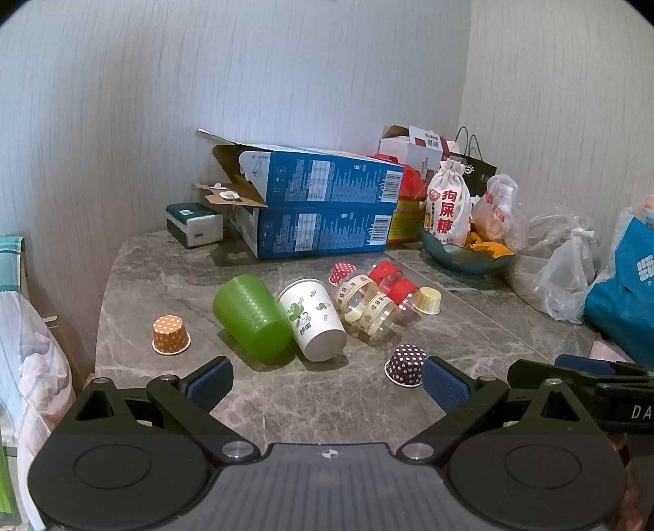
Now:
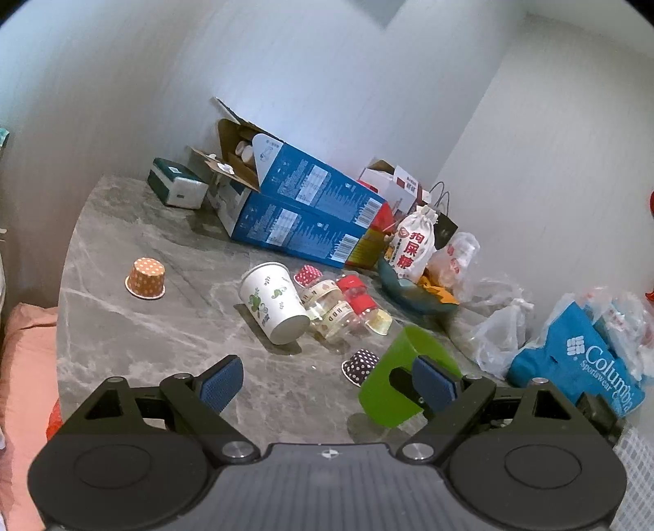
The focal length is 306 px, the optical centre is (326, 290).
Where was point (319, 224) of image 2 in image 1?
[343, 215]
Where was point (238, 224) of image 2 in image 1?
[260, 243]
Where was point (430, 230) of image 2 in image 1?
[461, 184]
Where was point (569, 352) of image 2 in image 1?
[642, 277]
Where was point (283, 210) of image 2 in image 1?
[300, 215]
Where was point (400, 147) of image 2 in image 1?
[408, 106]
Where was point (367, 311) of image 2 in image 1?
[408, 296]
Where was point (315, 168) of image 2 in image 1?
[314, 163]
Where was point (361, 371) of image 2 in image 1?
[403, 370]
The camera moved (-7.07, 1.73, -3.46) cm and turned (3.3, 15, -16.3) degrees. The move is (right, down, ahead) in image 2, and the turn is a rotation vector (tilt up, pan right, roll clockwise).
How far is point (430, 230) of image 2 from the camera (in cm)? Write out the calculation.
In image 1: (461, 184)
Lens distortion: too large to triangulate
Depth by eye ≈ 69.2 cm
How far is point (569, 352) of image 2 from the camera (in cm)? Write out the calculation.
In image 1: (642, 277)
Lens distortion: too large to triangulate
Depth by eye ≈ 55.5 cm
